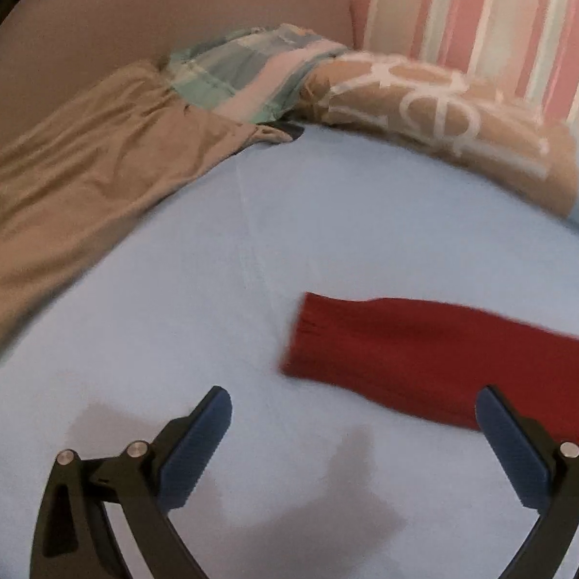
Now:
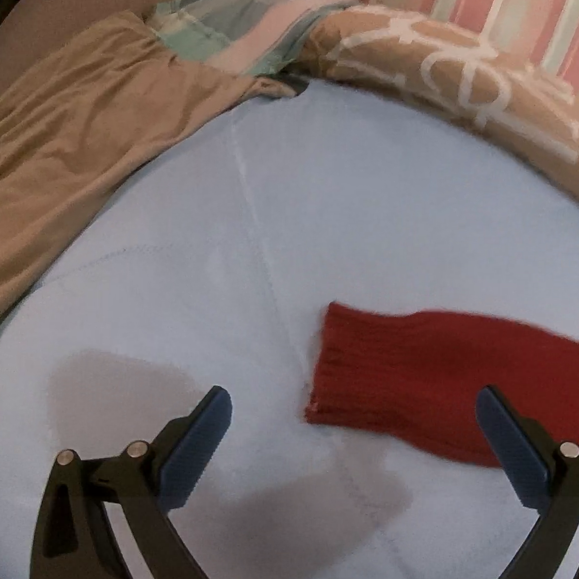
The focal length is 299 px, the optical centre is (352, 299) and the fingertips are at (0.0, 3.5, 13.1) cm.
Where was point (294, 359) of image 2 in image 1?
[280, 340]
